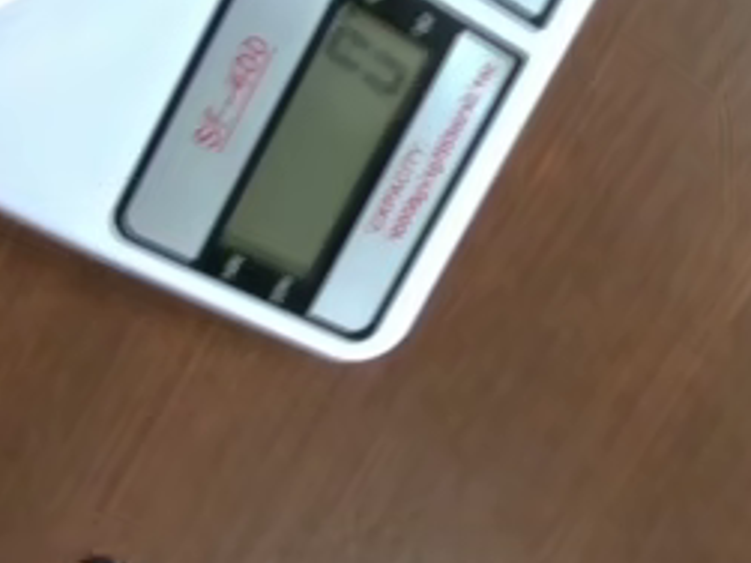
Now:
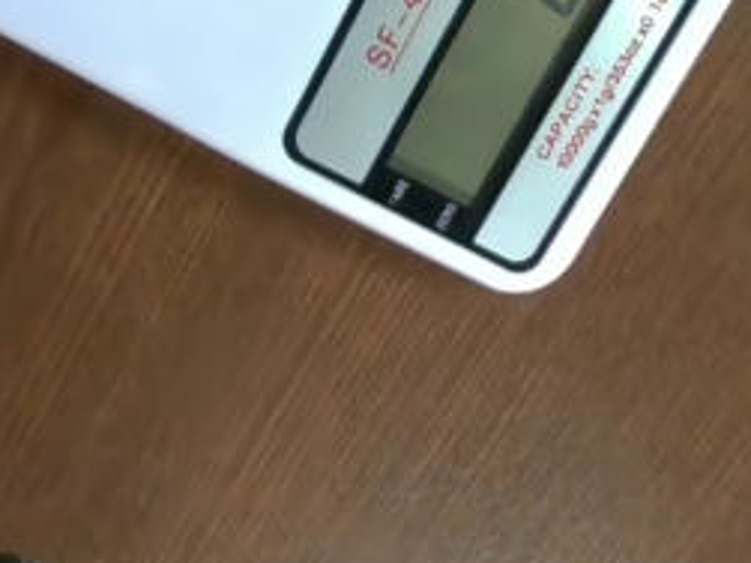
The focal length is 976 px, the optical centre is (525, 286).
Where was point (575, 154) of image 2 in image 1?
[407, 225]
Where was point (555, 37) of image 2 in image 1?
[381, 115]
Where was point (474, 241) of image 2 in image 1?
[310, 312]
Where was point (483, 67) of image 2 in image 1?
[311, 146]
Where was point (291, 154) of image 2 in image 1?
[122, 232]
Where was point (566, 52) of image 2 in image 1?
[393, 129]
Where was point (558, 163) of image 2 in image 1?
[390, 234]
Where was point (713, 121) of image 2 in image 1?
[542, 191]
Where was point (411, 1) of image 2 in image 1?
[238, 83]
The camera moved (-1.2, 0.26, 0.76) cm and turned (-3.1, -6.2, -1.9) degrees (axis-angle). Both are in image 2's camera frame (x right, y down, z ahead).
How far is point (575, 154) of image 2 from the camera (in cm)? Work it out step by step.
In image 1: (407, 225)
Lens distortion: small
Without the rotation = (407, 225) rotated by (3.1, 6.2, 1.9) degrees = (516, 170)
Disparity in x = 516 − 575 = -59 px
Pixels from centre = 516 − 525 = -9 px
Depth = (focal length × move right − pixels from centre × move ahead) ÷ disparity = (976 × (-1.2) − (-9) × 0.76) ÷ (-59) = (-1171.2 − (-6.84)) ÷ (-59) = -1164.36 ÷ (-59) = 19.7 cm
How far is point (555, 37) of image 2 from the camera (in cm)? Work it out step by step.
In image 1: (381, 115)
Lens distortion: small
Without the rotation = (381, 115) rotated by (3.1, 6.2, 1.9) degrees = (493, 59)
Disparity in x = 493 − 555 = -62 px
Pixels from centre = 493 − 525 = -32 px
Depth = (focal length × move right − pixels from centre × move ahead) ÷ disparity = (976 × (-1.2) − (-32) × 0.76) ÷ (-62) = (-1171.2 − (-24.32)) ÷ (-62) = -1146.88 ÷ (-62) = 18.5 cm
